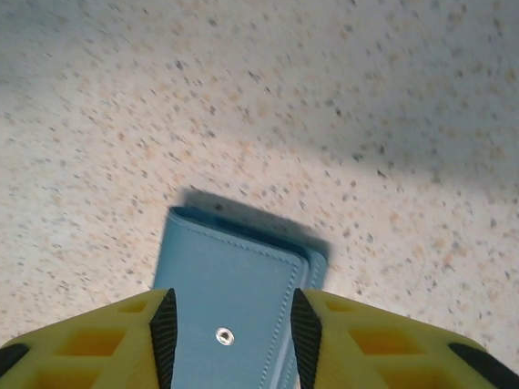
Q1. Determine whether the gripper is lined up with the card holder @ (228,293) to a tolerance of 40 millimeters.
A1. no

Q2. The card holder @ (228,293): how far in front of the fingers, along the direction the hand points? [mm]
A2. 58

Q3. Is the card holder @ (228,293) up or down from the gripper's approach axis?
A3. down

